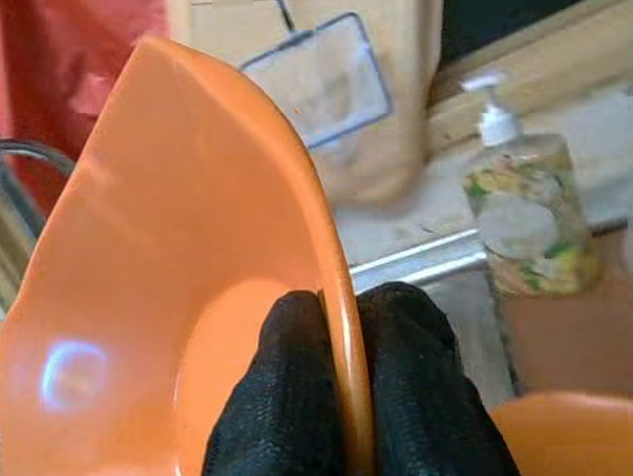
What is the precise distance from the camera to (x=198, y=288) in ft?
0.619

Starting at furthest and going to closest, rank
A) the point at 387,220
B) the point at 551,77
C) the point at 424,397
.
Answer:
the point at 387,220
the point at 551,77
the point at 424,397

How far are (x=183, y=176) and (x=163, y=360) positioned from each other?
0.276ft

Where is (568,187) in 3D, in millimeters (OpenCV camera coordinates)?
(189, -37, 401)

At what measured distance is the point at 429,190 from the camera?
55.2 cm

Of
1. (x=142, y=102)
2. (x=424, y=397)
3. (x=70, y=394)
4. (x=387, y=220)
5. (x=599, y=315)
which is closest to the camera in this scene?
(x=424, y=397)

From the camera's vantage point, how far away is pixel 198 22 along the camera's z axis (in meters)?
0.550

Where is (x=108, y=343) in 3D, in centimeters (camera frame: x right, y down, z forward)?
(-8.4, 4.3, 20.6)

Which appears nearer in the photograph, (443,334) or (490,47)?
(443,334)

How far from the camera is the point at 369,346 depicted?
0.242ft

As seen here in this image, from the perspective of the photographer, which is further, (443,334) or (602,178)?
(602,178)

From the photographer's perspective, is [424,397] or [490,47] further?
[490,47]

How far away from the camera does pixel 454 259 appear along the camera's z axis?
53.4cm

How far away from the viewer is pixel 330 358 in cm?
7.2

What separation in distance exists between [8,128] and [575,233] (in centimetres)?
62.0

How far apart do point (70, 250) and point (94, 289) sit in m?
0.018

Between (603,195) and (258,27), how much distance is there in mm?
369

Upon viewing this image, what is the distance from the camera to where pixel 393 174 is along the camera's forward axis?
0.539 meters

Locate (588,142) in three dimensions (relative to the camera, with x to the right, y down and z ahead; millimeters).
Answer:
(252, -88, 497)

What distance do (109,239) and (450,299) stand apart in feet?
1.176

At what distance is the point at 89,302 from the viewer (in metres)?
0.203

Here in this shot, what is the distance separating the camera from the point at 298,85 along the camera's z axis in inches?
19.92

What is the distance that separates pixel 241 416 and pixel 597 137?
520 millimetres
